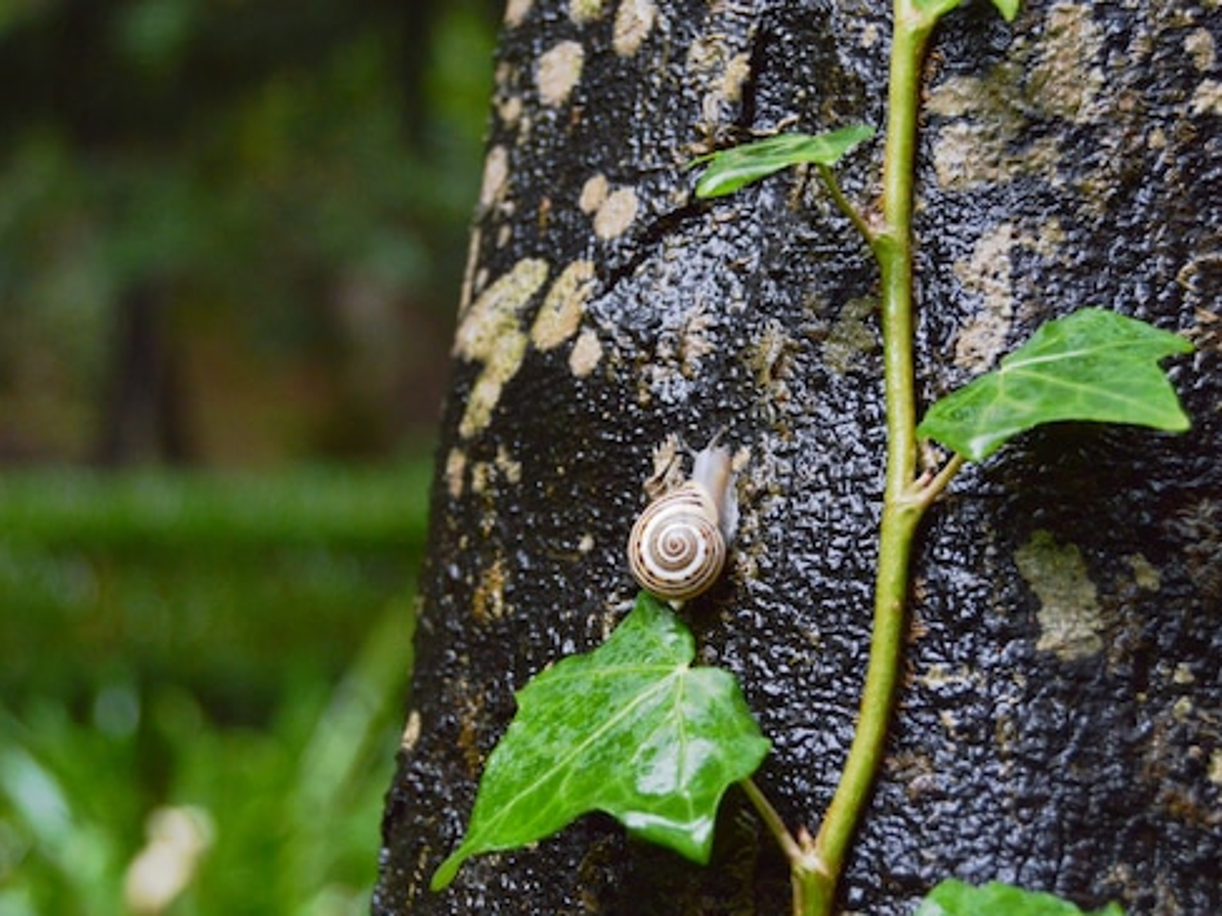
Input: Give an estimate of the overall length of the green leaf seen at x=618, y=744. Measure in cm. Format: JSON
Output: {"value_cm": 6}
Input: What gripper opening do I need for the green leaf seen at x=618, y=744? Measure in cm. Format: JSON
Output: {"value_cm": 4}
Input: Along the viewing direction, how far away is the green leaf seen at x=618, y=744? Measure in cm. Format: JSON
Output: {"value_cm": 34}
